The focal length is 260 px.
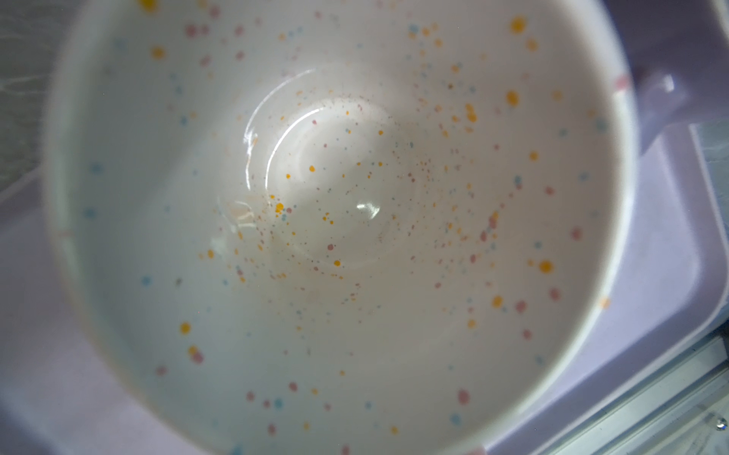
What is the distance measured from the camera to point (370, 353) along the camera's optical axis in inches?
2.75

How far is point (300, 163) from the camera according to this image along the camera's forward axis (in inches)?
4.38

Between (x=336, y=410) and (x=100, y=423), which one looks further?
(x=100, y=423)

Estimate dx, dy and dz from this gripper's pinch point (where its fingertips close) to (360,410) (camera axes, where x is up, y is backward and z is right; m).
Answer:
(0.012, 0.038, 0.002)

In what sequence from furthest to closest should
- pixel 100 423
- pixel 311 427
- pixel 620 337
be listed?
pixel 620 337 > pixel 100 423 > pixel 311 427

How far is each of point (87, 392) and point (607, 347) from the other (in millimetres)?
306

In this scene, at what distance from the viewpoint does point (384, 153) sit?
0.115 m

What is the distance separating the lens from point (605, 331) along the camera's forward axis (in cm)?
16.7

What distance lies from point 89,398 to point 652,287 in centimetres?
33.4

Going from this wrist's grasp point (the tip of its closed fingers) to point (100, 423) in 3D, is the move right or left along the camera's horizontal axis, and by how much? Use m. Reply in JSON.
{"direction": "left", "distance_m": 0.132}

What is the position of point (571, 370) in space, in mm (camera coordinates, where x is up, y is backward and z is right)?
(-91, -168, 143)

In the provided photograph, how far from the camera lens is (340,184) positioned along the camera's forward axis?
0.116 m

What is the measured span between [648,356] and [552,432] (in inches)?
3.00

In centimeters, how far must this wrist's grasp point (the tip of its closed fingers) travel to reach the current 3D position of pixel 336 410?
4.0

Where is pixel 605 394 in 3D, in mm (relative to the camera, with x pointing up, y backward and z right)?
(-102, -162, 158)

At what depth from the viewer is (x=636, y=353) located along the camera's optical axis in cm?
16.8

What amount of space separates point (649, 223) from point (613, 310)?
0.055 meters

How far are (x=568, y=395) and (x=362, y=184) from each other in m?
0.192

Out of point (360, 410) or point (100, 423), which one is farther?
point (100, 423)

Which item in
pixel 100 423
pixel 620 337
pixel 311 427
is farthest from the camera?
pixel 620 337

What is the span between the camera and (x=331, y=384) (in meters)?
0.061

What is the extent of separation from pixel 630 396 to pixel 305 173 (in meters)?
0.271

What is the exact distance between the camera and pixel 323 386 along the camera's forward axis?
0.060 meters

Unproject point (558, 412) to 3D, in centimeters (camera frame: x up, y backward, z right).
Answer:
(-11.6, -16.7, 13.3)

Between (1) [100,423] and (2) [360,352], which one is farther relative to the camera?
(1) [100,423]

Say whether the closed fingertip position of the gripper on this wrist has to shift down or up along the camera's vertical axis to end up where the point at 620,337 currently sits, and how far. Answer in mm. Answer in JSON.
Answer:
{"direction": "down", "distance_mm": 20}

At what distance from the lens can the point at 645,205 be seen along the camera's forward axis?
0.157m
